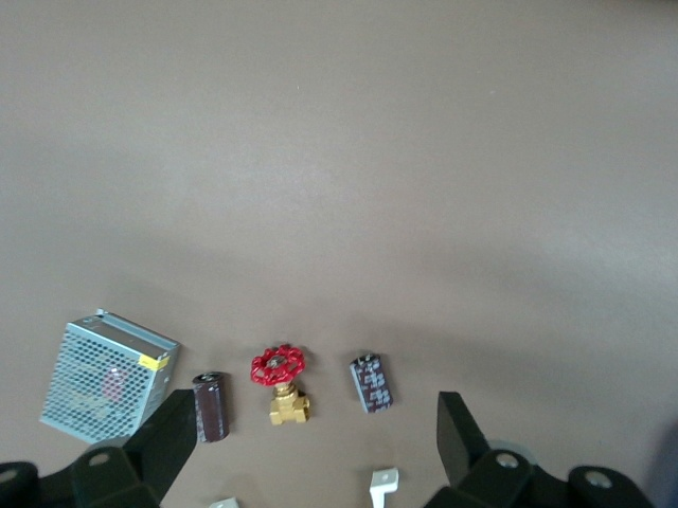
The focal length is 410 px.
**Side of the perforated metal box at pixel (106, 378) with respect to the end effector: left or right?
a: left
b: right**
a: left

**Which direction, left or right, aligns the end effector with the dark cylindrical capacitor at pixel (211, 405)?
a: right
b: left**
b: left

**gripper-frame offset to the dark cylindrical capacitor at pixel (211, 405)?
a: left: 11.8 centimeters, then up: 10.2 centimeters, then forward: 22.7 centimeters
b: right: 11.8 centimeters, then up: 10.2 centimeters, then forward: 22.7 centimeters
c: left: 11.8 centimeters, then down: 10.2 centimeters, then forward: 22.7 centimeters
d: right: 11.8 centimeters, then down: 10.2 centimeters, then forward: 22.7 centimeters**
c: left: 11.8 centimeters, then down: 10.2 centimeters, then forward: 22.7 centimeters

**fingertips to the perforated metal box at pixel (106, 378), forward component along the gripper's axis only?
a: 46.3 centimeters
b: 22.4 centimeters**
b: 22.4 centimeters

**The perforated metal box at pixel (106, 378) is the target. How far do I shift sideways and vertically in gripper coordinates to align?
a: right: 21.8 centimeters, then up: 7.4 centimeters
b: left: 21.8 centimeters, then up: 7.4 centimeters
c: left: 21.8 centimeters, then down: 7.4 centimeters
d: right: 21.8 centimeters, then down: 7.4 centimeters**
c: left: 21.8 centimeters, then down: 7.4 centimeters

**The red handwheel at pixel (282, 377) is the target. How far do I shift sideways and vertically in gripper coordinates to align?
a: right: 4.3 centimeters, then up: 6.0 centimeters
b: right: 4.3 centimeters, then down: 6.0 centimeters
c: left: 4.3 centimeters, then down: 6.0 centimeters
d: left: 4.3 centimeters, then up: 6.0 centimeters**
c: left: 4.3 centimeters, then down: 6.0 centimeters

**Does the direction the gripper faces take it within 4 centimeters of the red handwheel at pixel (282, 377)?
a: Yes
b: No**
b: No

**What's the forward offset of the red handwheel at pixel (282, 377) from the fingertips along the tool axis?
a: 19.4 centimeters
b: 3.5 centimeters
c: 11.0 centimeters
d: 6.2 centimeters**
a: 19.4 centimeters

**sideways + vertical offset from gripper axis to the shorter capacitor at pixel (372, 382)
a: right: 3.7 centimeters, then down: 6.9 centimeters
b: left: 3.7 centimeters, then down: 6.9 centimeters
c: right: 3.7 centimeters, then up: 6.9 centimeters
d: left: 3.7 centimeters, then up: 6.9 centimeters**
a: right: 3.7 centimeters, then down: 6.9 centimeters

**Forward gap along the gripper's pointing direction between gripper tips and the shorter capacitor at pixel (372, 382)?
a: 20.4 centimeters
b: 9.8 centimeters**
a: 20.4 centimeters

